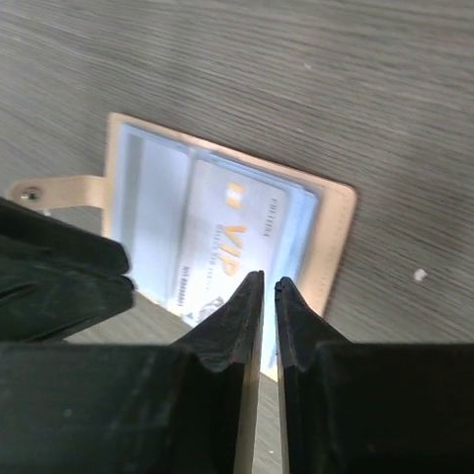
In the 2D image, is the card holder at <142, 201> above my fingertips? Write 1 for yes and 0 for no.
1
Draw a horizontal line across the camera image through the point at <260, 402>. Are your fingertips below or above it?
Above
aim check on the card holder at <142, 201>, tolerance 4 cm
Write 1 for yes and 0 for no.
0
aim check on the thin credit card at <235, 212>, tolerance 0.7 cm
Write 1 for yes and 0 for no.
0
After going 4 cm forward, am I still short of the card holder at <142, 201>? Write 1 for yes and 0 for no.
1
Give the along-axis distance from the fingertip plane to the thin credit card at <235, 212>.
Around 4.4 cm
